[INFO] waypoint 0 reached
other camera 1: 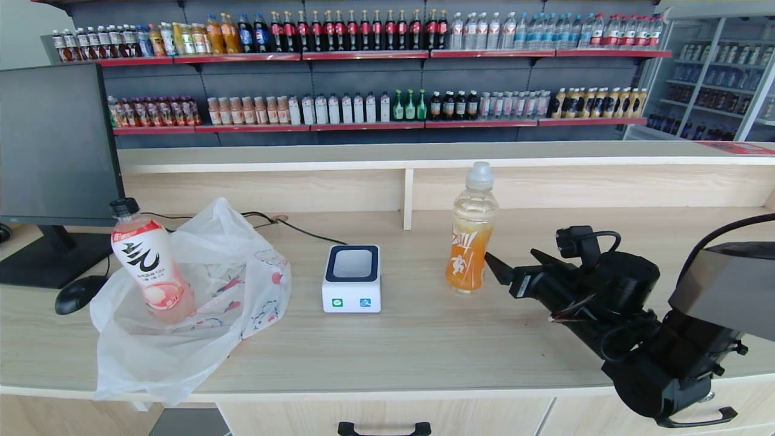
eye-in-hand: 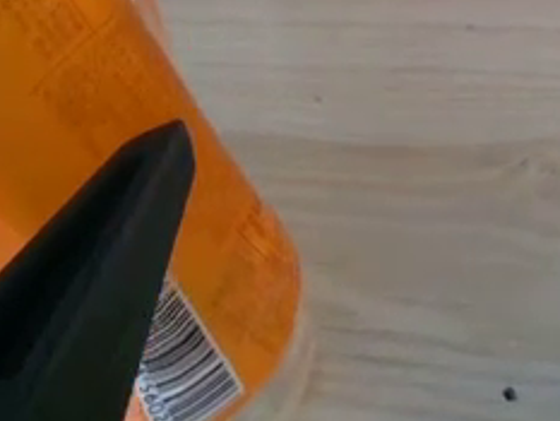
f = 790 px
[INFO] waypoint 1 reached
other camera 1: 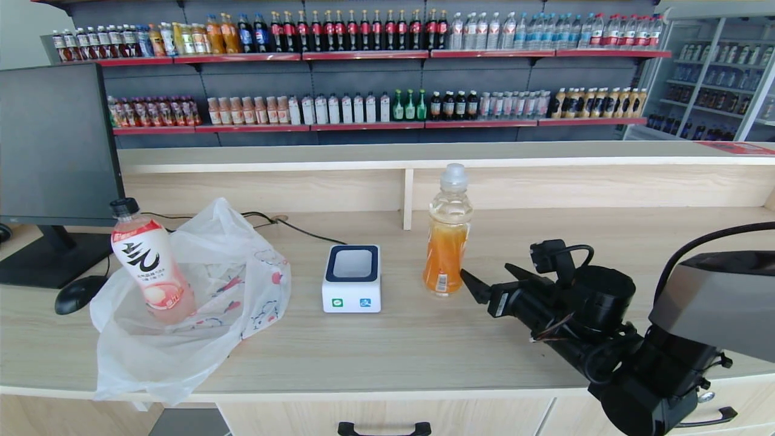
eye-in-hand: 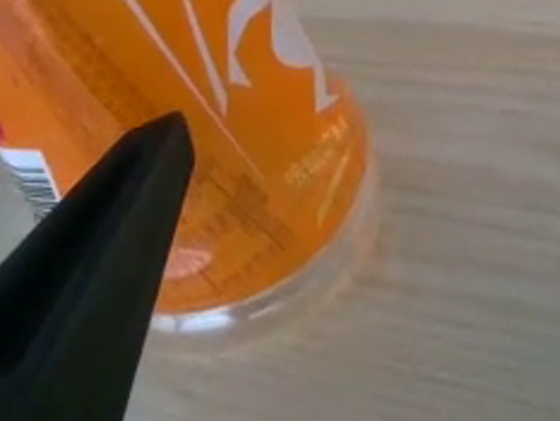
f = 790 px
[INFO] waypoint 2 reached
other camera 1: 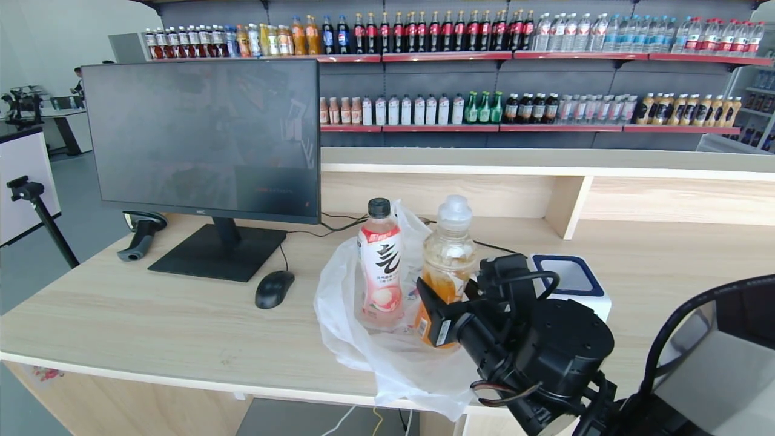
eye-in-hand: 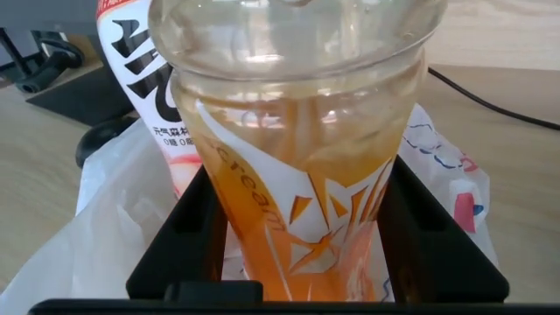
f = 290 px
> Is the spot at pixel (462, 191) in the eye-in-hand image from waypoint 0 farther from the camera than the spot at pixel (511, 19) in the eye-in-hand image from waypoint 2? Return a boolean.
false
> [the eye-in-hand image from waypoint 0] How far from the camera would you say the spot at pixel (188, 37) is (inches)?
about 12.1 inches
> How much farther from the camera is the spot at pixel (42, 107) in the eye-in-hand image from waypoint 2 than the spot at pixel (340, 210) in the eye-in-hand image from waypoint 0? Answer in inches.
6.7 inches
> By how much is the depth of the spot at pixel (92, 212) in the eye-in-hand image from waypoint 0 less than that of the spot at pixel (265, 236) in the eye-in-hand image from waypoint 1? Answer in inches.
2.1 inches
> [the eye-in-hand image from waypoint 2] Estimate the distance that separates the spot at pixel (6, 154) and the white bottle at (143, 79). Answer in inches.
about 11.8 inches
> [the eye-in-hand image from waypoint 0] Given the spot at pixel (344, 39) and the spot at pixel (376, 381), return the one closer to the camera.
the spot at pixel (376, 381)
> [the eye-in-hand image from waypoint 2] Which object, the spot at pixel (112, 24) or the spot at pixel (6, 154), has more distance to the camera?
the spot at pixel (6, 154)
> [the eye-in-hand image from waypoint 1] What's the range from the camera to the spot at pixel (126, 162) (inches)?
about 4.5 inches
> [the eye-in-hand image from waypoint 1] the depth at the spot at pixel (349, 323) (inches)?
about 6.4 inches
